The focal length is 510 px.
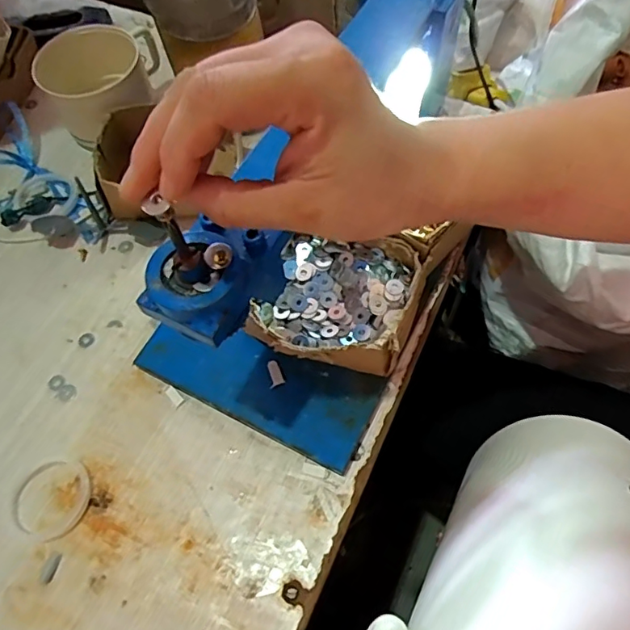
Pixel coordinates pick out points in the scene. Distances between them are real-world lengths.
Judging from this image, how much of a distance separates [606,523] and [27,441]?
1.399 feet

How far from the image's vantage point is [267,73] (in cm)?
17.8

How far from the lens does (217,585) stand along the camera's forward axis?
14.30 inches

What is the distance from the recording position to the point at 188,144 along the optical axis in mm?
185

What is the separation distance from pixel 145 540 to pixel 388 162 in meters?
0.325

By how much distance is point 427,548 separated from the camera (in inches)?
38.45

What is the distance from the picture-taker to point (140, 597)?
1.186ft

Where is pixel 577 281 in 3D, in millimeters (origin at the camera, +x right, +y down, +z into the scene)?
(251, -32, 490)

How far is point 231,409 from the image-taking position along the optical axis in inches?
16.19

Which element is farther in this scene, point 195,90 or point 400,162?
point 400,162

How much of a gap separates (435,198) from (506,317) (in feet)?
1.494

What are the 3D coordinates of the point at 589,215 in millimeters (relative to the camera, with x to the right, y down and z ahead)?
(153, -56, 287)

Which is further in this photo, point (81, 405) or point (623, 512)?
point (81, 405)

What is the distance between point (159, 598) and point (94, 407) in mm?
159

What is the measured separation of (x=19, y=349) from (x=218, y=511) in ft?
0.778

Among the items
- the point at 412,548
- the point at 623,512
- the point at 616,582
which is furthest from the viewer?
the point at 412,548

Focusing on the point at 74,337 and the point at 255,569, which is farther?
the point at 74,337

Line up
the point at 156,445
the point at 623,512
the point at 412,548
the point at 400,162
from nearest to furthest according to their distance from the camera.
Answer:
the point at 400,162 → the point at 623,512 → the point at 156,445 → the point at 412,548

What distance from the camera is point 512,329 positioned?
64.7 cm

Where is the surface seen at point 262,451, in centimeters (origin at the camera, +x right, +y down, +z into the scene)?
(-4.2, 10.9, 40.8)

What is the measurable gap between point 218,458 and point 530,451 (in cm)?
24.3

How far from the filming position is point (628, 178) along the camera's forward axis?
0.898 ft

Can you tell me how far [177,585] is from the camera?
363 millimetres
